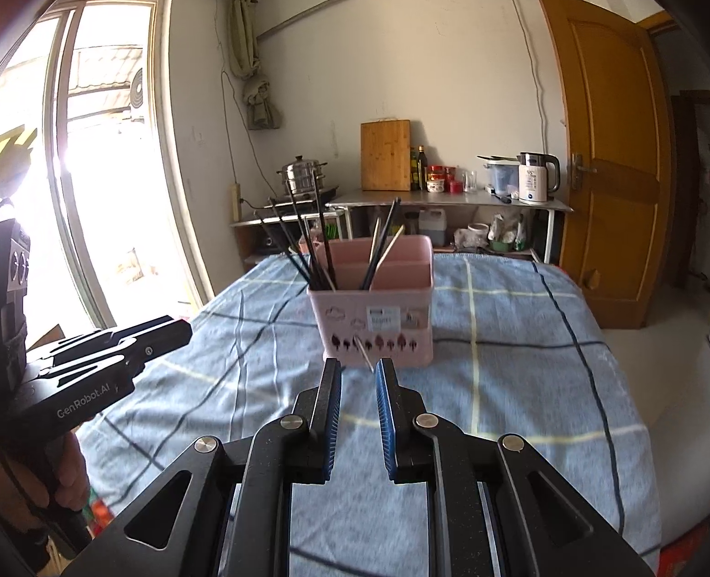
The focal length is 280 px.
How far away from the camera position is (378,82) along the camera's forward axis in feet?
4.51

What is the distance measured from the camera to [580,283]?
1173 mm

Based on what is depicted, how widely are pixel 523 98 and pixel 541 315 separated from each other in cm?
151.2

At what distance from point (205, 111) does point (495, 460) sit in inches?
71.42

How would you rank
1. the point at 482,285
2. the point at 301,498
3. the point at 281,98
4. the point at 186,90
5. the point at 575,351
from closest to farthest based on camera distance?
the point at 301,498 < the point at 575,351 < the point at 482,285 < the point at 186,90 < the point at 281,98

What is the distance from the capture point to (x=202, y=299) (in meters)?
1.53

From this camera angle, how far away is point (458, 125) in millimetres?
1350

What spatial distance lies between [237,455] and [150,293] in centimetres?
350.0

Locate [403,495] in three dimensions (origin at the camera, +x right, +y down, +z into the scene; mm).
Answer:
(42, 178, 193)

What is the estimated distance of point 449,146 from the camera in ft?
4.68

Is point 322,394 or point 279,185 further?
point 279,185

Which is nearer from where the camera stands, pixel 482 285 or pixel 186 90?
pixel 482 285

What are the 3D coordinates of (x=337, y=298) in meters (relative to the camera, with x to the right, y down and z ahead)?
(-0.020, 0.012, 0.320)

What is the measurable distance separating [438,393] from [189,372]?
14.28 inches

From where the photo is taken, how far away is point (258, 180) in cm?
172.0

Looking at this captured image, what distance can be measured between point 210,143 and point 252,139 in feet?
1.22

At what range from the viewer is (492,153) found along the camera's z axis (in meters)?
1.35

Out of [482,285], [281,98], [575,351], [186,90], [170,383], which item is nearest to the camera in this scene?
[575,351]

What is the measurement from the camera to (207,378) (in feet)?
1.18

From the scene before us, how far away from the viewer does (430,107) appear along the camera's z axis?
1356 mm

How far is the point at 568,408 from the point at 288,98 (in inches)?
81.76

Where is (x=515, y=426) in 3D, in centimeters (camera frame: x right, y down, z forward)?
(16.4, 14.0, 22.8)

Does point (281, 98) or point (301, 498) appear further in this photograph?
point (281, 98)
